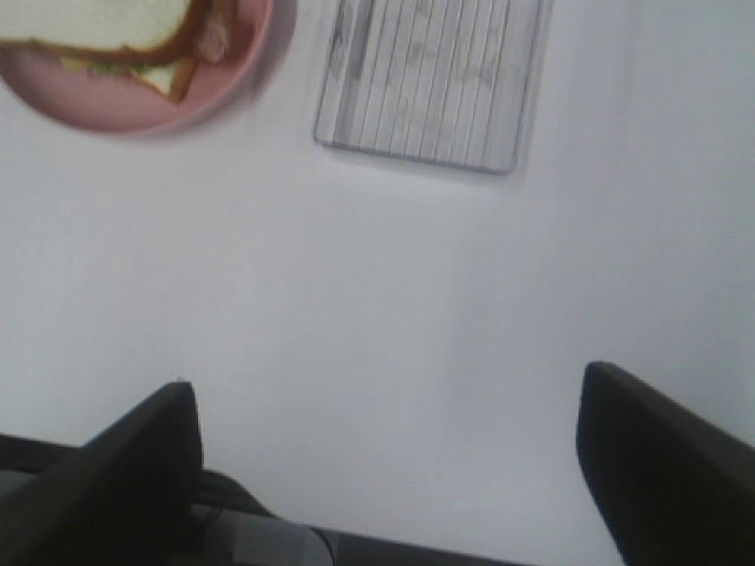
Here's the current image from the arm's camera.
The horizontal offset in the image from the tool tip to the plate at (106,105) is 182 millimeters to the left.
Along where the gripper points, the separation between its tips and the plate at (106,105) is 330 millimeters.
